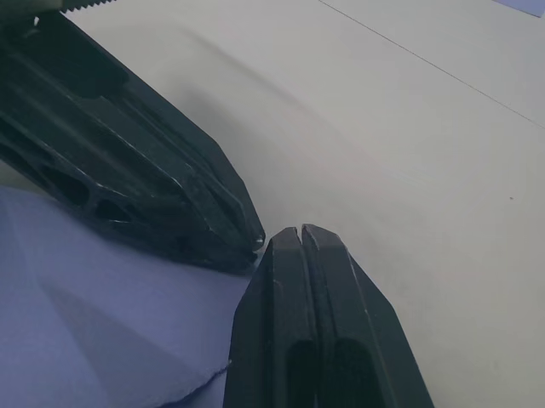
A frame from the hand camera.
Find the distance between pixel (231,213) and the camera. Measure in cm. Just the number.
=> 9.0
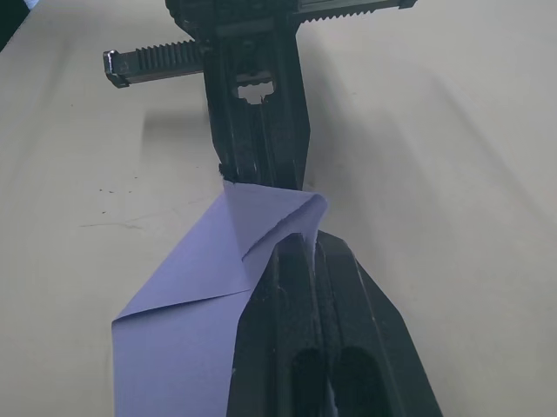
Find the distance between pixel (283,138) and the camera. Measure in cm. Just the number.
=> 11.4
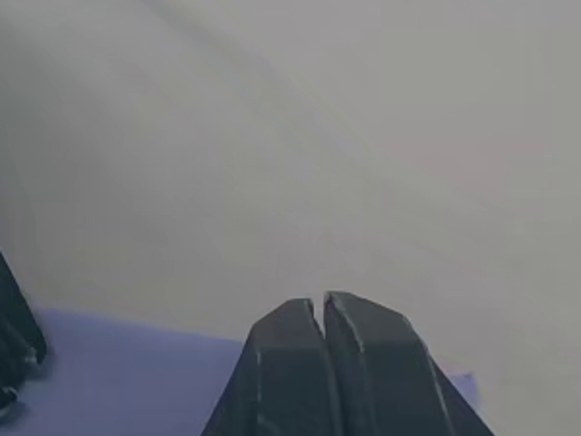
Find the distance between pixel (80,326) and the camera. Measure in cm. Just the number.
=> 11.0
